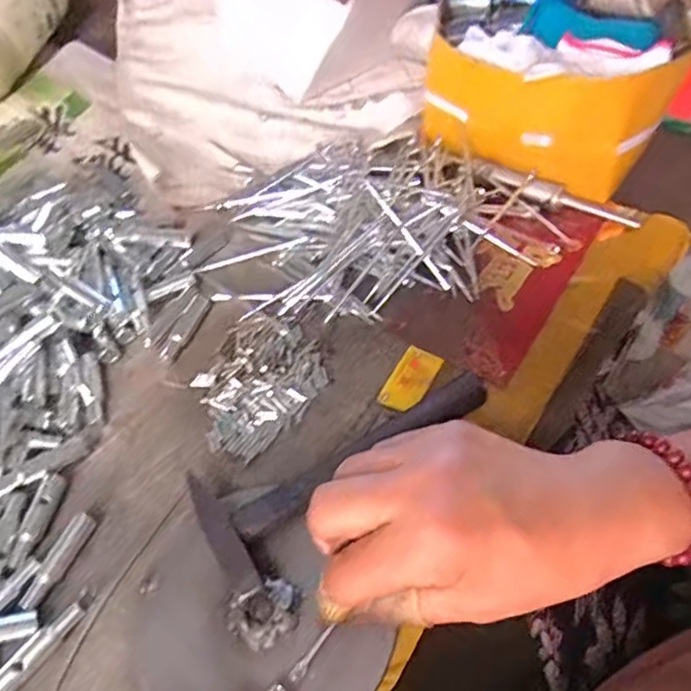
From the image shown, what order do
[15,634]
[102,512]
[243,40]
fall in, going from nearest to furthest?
[15,634]
[102,512]
[243,40]

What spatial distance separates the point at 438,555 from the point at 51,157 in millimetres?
456

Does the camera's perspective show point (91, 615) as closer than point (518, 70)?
Yes

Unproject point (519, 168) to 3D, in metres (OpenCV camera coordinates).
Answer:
(0.129, -0.129, 0.459)

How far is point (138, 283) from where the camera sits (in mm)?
421

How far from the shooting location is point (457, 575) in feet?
0.79

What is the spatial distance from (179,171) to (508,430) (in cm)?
33.0

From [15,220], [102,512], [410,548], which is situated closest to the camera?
[410,548]

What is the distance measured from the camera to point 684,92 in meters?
0.52

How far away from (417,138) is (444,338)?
0.18 m

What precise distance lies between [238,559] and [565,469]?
0.16 metres

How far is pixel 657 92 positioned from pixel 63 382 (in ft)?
1.39

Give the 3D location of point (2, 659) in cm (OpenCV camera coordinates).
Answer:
(-16.5, 15.2, 30.2)

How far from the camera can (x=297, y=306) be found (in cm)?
42.0

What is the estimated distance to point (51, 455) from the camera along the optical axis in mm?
365

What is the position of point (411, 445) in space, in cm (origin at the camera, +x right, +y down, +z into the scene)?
(3.0, 4.6, 27.8)

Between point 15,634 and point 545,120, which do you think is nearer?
point 15,634

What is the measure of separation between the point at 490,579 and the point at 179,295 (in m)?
0.28

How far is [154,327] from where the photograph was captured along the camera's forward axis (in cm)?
41.3

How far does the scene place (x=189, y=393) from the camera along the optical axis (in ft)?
1.28

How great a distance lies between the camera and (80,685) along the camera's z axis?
297mm

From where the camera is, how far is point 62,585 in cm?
32.1

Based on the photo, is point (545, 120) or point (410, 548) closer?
point (410, 548)
